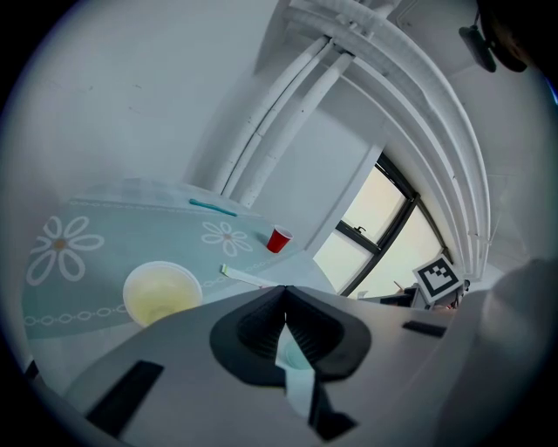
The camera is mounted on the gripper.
- depth to pixel <377, 236>: 141 cm.
- depth to pixel <380, 268>: 150 cm.
- depth to pixel <174, 176>: 66 cm.
